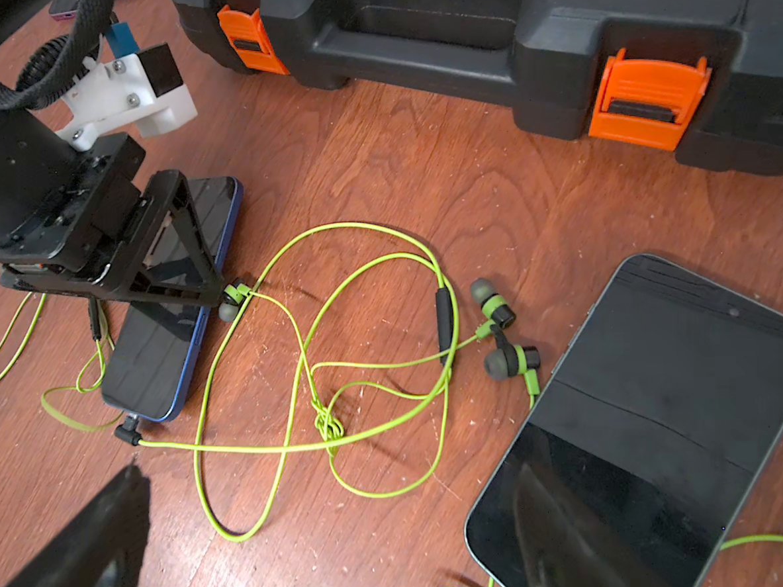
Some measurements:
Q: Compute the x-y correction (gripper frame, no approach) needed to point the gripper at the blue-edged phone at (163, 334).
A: You'd move 10.5 centimetres left and 8.2 centimetres down.
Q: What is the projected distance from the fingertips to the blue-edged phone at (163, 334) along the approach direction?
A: 15.4 centimetres ahead.
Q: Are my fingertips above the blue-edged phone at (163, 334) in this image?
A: No.
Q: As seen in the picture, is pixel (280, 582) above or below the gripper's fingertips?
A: In the picture, pixel (280, 582) is below the gripper's fingertips.
